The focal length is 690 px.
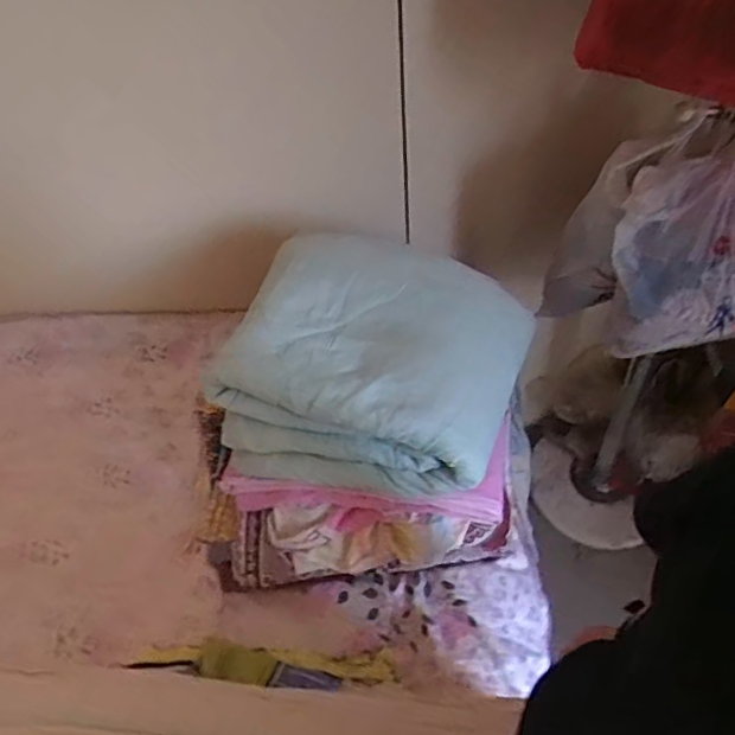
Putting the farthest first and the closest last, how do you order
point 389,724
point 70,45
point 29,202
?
point 29,202 > point 70,45 > point 389,724

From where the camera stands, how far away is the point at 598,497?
149.1 cm

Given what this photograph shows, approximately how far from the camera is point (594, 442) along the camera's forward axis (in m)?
1.45

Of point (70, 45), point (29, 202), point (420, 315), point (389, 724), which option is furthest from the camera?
point (29, 202)

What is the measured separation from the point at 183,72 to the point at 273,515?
0.71m

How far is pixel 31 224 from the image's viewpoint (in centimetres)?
129.8

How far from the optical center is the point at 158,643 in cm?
103.4

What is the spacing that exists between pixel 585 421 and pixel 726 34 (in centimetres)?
87.2

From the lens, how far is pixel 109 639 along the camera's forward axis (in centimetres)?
104.5

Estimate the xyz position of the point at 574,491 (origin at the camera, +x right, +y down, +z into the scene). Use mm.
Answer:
(449, 269, 1488)

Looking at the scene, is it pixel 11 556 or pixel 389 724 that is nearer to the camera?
pixel 389 724

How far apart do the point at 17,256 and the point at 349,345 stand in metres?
0.77

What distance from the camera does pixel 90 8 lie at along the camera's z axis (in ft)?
3.34

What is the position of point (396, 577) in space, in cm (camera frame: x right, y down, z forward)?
(4.5, 32.3, 105.4)

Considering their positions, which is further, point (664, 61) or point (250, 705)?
point (250, 705)

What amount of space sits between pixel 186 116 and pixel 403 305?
20.74 inches

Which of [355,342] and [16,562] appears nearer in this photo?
[355,342]

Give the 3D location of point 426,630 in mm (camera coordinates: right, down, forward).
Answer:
(84, 376, 983)

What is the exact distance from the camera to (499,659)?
3.066ft

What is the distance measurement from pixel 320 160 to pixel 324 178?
41 millimetres

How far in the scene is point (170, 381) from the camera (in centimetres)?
130.6

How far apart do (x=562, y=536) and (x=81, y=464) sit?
0.96 meters

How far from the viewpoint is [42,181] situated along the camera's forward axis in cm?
124.6
